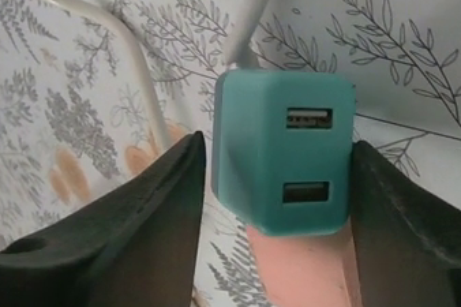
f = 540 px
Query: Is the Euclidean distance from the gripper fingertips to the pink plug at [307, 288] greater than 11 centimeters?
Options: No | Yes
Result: No
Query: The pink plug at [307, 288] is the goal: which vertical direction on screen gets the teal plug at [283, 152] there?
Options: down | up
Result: down
